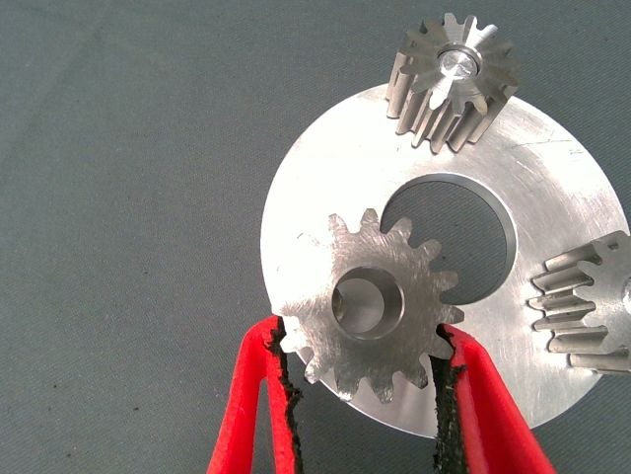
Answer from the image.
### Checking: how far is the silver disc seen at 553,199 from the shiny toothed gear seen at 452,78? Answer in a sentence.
The distance from the silver disc seen at 553,199 to the shiny toothed gear seen at 452,78 is 6.1 centimetres.

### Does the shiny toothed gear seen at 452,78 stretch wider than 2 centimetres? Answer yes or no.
yes

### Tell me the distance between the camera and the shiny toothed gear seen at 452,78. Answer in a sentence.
As far as I can tell, the shiny toothed gear seen at 452,78 is 12.5 centimetres from the camera.

